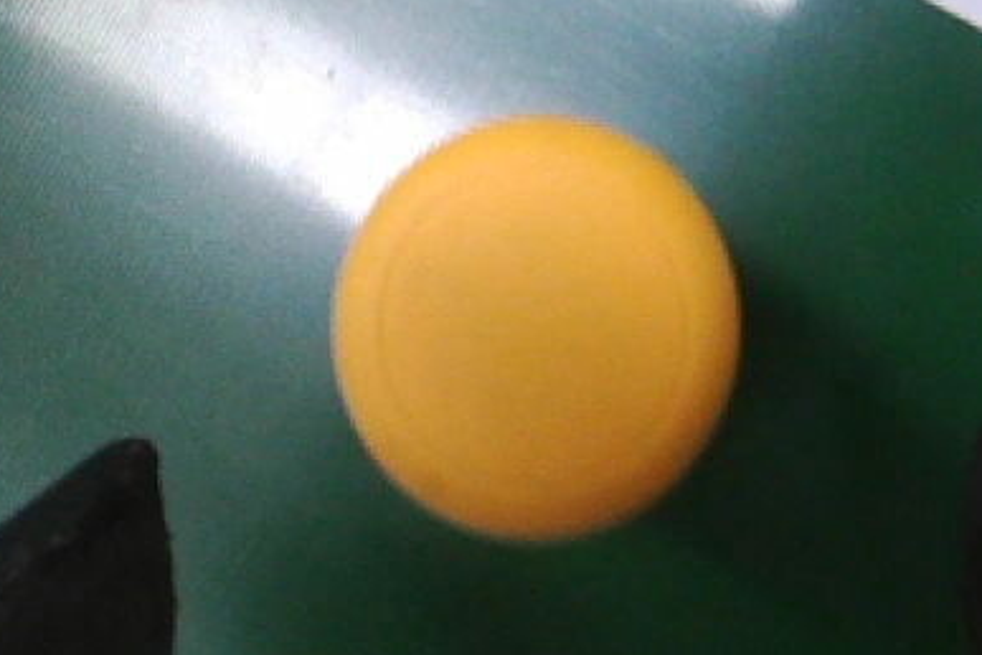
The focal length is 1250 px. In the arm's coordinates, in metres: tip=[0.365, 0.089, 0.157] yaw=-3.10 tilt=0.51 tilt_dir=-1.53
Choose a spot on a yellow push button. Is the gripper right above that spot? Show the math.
Yellow push button: pixel (539, 305)
Going straight down, the gripper lands at: (594, 529)
Error right in the image ≈ -0.005 m
Error up in the image ≈ 0.020 m
Image right, in the arm's axes = (cos(yaw), sin(yaw)) = (cos(-3.10), sin(-3.10)) = (-0.999, -0.042)
Image up, in the arm's axes = (-sin(yaw), cos(yaw)) = (0.042, -0.999)
Move = error right × image right + error up × image up = -0.005 × (-0.999, -0.042) + 0.020 × (0.042, -0.999) = (0.006, -0.020) m
New position = tip + move = (0.365, 0.089) + (0.006, -0.020) = (0.371, 0.069) m
Distance to move = √(0.006² + (-0.020)²) = 0.021 m
Lined up (within 0.02 m)? 0.021 ≥ 0.02, so no
